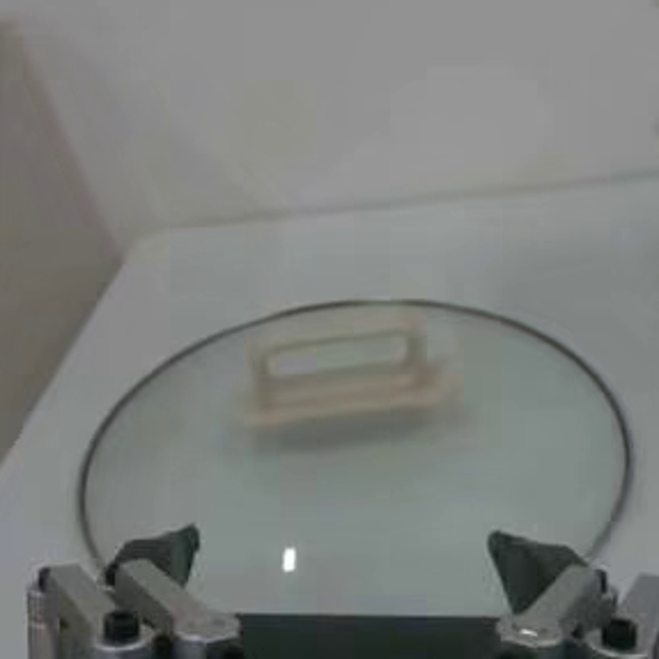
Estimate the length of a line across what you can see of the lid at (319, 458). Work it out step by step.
Real span ≈ 27.7 cm
Opposite edges: (86, 458), (628, 458)
Apparent span = 628 − 86 = 542 px
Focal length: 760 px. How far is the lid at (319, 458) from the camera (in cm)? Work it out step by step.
Depth = focal length × real span / apparent span = 760 × 27.7 / 542 = 38.8 cm
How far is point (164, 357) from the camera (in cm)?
48.7
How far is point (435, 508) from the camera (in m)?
0.35
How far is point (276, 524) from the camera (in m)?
0.35
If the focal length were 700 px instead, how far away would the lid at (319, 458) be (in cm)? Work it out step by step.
Depth = focal length × real span / apparent span = 700 × 27.7 / 542 = 35.8 cm
